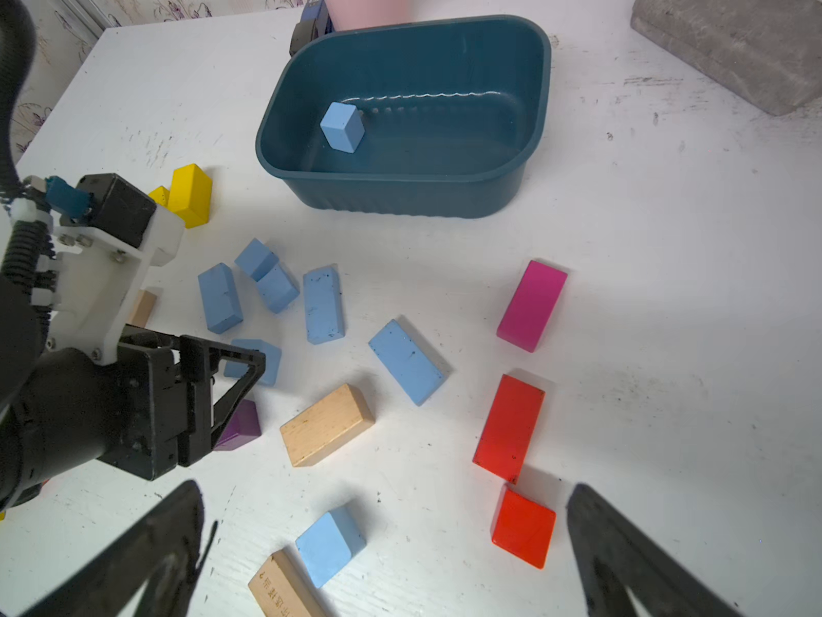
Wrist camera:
Operator: The dark teal plastic tub at (403, 198) is the target. Does the red square block at (523, 525) need to go farther from the camera or closer to it to reach it? Answer with one word.
Robot: farther
Operator: In the image, going from the red square block at (523, 525) to the dark teal plastic tub at (403, 198), is the direction up or down?
Robot: up
Operator: to avoid bumping into the red square block at (523, 525), should the gripper go left or right?
Robot: left
Operator: To close up the space between the gripper and the dark teal plastic tub at (403, 198), which way should the gripper move sideways?
Robot: right
